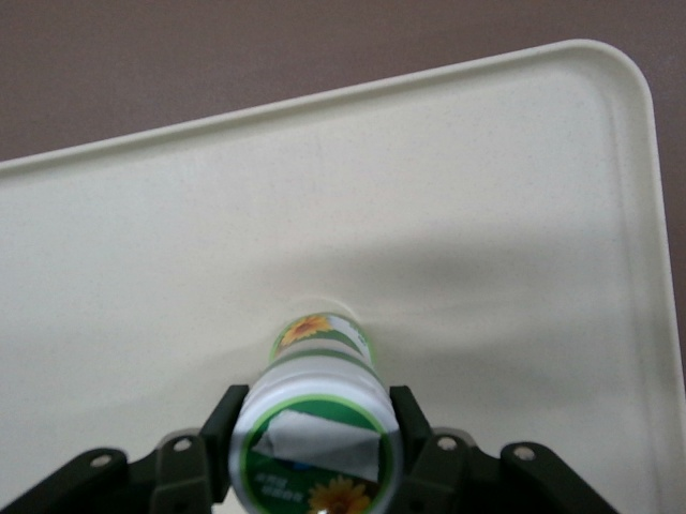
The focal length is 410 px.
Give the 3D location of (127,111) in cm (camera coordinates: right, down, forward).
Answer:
(-10.5, -6.9, 19.5)

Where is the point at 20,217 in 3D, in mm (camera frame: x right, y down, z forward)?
(-159, -19, 199)

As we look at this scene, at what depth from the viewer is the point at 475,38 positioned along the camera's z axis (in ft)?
0.626

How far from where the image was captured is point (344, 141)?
195 millimetres

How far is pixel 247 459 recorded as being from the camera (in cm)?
11.9

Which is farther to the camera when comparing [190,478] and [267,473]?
[267,473]

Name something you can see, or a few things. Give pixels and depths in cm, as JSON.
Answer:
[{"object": "green gum", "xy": [316, 422], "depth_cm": 12.0}, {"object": "cream-beige tray", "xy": [516, 214], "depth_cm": 19.8}]

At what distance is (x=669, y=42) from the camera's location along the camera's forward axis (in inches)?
7.53

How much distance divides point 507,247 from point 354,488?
13.1cm

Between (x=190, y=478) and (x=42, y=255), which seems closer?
(x=190, y=478)

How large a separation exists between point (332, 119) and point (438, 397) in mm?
147

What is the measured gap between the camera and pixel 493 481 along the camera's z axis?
97 mm

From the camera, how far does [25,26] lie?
191 millimetres

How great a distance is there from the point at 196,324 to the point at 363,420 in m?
0.117

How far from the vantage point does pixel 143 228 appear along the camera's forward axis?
0.654ft

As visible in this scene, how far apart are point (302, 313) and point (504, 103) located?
0.455ft

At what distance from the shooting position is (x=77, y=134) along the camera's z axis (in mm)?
196

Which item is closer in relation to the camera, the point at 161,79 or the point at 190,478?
the point at 190,478
